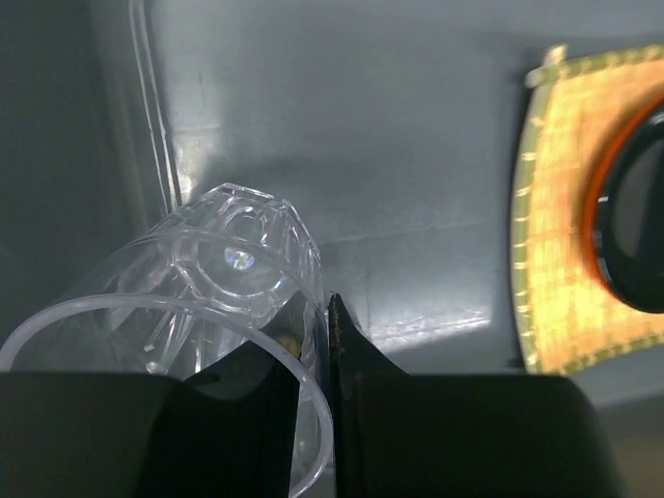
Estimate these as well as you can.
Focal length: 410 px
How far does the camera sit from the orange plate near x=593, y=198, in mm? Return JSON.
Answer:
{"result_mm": 240}
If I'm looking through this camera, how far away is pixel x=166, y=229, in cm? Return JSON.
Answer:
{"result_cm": 20.2}
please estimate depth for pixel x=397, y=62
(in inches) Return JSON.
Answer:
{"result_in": 8.2}
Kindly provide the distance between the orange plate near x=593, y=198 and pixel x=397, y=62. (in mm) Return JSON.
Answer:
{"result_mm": 142}
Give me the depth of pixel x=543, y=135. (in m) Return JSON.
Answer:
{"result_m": 0.228}
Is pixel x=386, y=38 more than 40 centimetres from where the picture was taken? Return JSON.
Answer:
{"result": false}
